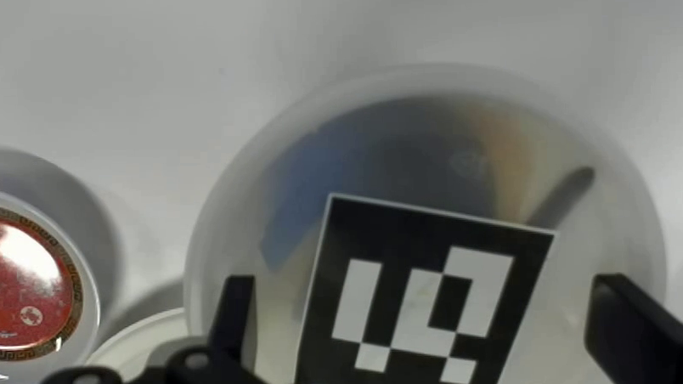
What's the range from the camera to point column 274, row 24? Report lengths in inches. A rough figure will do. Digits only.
8

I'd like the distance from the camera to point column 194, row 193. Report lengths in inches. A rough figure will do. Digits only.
9

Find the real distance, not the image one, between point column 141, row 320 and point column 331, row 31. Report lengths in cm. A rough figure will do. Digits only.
14

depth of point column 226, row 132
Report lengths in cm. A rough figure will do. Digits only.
22

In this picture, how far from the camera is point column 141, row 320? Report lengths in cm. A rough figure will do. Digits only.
25

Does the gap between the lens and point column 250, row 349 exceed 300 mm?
No.

